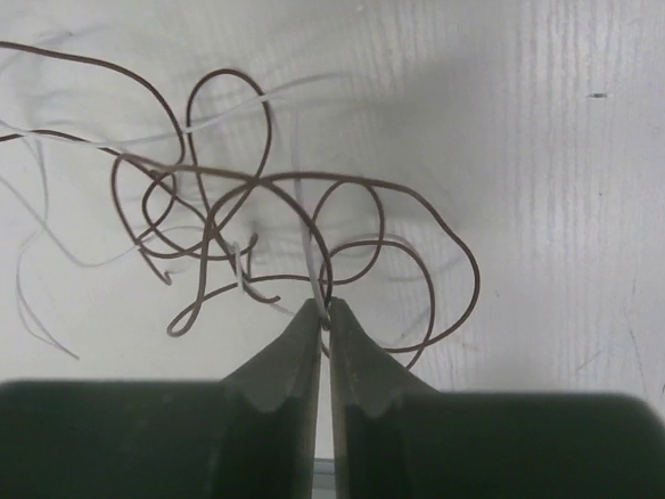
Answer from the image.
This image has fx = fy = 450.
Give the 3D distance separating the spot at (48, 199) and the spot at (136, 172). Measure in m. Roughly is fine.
Best guess: 0.06 m.

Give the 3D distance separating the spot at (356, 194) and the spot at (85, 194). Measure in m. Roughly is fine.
Best guess: 0.14 m.

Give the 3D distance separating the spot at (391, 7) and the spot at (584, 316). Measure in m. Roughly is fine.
Best guess: 0.15 m.

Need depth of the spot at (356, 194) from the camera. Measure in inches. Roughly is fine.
The depth is 7 in.

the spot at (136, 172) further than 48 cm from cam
no

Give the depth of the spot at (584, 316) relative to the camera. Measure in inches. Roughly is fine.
Estimated at 7 in.

